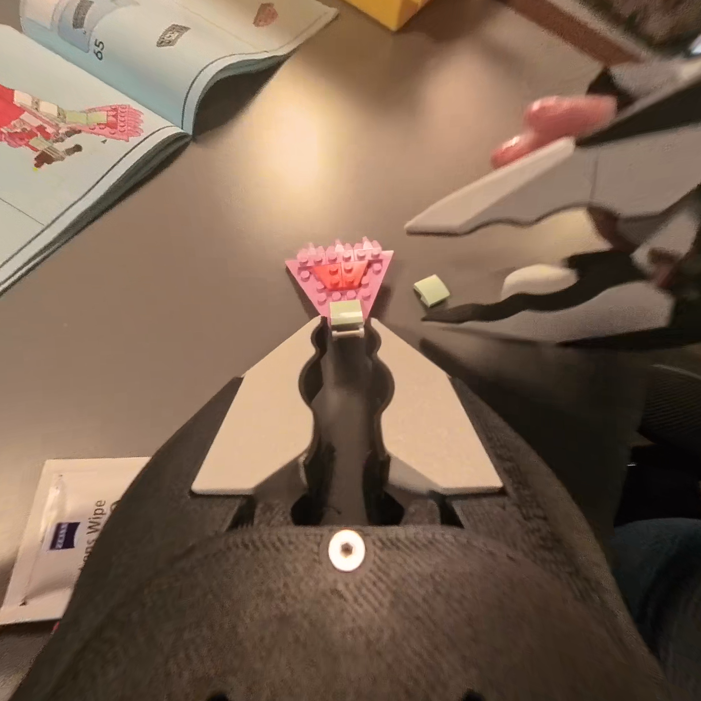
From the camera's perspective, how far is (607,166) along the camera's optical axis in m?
0.100

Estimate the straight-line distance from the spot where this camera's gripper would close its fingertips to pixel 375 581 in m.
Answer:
0.118

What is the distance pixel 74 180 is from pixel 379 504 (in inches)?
9.19

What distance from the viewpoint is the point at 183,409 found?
140 millimetres

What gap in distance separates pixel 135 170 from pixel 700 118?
9.63 inches

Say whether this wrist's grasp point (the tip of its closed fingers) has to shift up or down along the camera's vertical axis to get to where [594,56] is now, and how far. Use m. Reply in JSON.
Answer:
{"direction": "up", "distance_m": 0.284}

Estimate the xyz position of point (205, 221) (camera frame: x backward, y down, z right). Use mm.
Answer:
(-172, -76, -85)

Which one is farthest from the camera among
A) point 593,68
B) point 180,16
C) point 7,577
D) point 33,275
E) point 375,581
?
point 593,68

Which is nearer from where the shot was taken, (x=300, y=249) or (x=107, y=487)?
(x=107, y=487)

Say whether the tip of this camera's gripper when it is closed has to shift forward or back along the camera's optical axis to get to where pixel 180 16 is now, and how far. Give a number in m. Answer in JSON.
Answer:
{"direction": "forward", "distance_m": 0.050}

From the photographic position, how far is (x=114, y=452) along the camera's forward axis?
0.425 ft

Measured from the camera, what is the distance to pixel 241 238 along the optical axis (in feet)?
0.566

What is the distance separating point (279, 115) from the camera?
206mm

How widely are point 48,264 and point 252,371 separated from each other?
0.461ft

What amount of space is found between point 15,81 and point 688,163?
31.9 centimetres

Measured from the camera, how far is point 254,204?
18.1 cm

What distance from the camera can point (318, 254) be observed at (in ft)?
0.540

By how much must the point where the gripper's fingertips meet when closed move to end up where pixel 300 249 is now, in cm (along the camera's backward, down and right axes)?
(-2.4, -4.6, -3.0)

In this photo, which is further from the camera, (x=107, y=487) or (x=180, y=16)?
(x=180, y=16)

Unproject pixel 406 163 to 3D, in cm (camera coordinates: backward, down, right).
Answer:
(-21.3, -13.5, 4.0)

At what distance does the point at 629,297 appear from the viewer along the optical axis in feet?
0.402

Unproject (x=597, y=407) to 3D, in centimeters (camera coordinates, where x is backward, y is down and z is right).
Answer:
(-17.8, 3.4, 15.0)

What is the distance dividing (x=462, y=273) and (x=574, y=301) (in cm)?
7.2

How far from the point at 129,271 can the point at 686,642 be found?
1.199ft

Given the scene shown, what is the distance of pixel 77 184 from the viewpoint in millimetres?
159

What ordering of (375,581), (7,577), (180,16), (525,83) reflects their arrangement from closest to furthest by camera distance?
(375,581) → (7,577) → (180,16) → (525,83)

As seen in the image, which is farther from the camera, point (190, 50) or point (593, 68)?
point (593, 68)
